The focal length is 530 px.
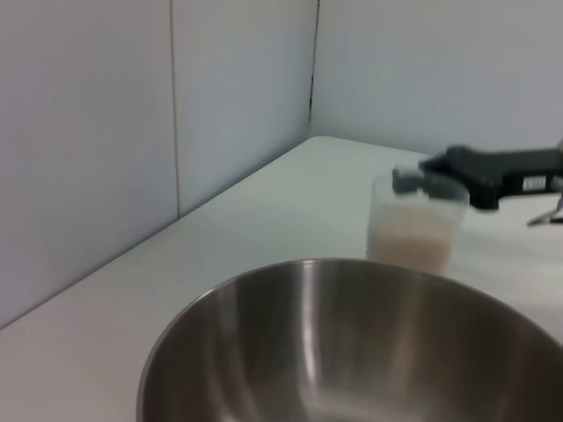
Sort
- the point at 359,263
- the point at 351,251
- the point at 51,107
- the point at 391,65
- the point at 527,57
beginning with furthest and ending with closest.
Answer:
the point at 391,65, the point at 527,57, the point at 351,251, the point at 51,107, the point at 359,263

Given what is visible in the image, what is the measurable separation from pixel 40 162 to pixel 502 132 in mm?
638

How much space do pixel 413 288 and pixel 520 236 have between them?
0.293 m

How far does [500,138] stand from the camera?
79.5 centimetres

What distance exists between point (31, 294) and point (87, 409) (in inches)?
5.26

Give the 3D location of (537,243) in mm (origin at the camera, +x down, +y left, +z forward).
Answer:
(32, -283, 583)

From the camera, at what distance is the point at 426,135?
2.770 ft

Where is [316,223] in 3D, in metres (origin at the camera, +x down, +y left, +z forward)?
(0.012, -0.046, 0.607)

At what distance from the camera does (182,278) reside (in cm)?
49.7

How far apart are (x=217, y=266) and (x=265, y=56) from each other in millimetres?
330

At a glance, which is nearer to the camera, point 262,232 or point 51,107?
point 51,107

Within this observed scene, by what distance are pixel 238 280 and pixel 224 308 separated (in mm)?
19

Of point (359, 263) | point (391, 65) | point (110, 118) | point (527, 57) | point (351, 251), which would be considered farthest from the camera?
point (391, 65)

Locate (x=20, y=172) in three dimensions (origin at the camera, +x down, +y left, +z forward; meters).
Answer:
(-0.031, 0.191, 0.406)

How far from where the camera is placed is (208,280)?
498 millimetres

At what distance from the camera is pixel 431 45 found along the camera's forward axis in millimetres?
790

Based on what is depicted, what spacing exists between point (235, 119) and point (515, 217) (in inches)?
14.13

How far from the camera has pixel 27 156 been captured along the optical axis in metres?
0.407

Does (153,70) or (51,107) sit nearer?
(51,107)

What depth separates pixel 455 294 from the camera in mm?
348

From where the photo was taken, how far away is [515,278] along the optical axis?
0.519 metres

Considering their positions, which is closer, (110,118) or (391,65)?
(110,118)

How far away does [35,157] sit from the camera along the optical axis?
0.414m
